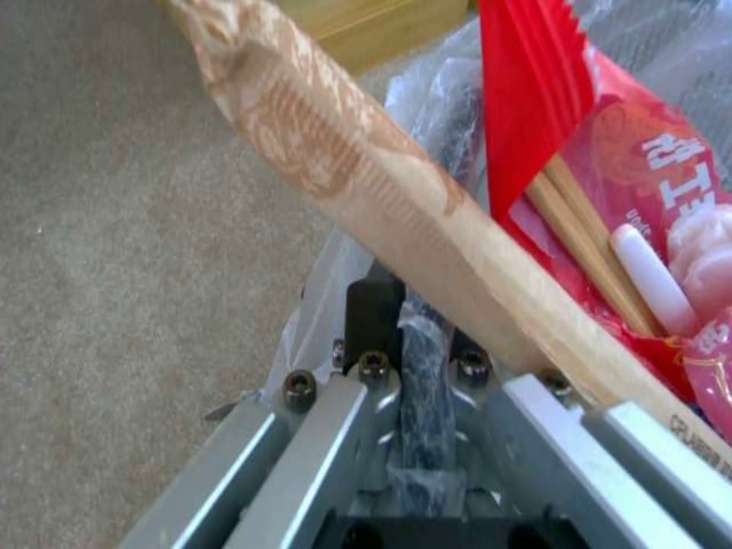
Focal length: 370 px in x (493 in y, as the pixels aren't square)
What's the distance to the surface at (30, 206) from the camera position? About 48.8 cm from the camera.
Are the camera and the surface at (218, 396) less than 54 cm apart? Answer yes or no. Yes.
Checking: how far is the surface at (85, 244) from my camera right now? Approximately 47.8 cm.
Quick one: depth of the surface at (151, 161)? Close to 56.1 cm.
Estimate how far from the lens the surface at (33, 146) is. The camera is 53.2 cm from the surface at (33, 146).
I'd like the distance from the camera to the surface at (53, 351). The camera is 41.5 cm from the surface at (53, 351).
